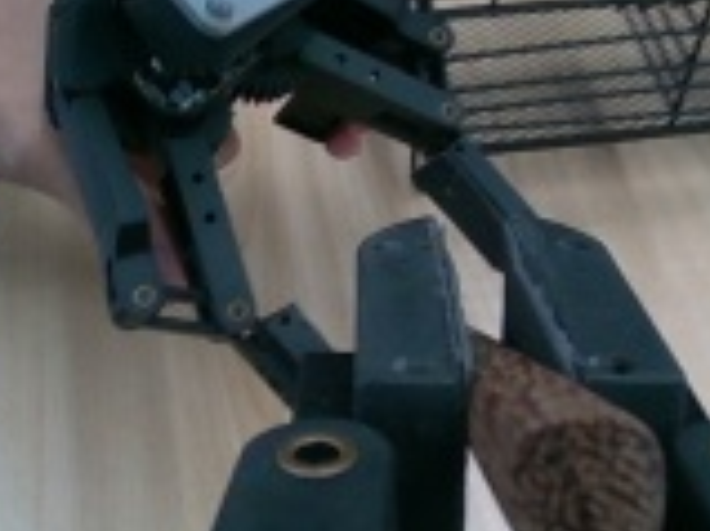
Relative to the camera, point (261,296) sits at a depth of 14.5 inches.
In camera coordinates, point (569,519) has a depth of 2.8 inches.
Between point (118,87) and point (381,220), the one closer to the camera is point (118,87).
